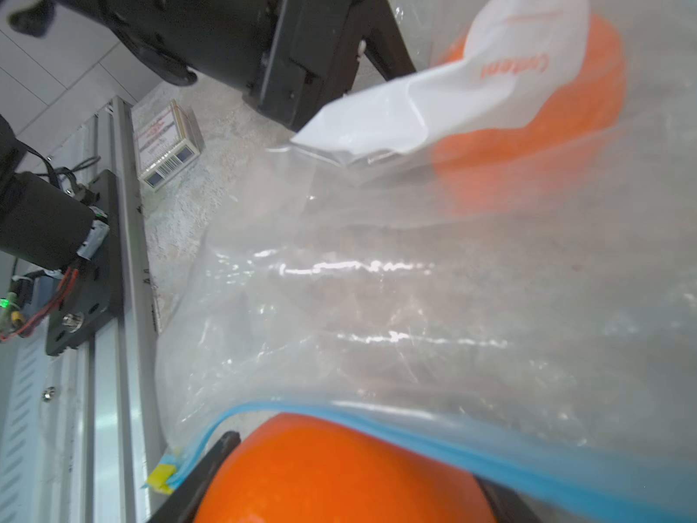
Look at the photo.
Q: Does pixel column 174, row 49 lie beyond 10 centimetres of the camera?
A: yep
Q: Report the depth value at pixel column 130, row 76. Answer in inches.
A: 18.1
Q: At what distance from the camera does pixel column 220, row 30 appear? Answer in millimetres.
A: 125
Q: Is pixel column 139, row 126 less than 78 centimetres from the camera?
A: yep
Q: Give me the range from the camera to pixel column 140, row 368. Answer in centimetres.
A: 19.6
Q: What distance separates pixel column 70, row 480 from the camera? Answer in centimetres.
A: 17.5
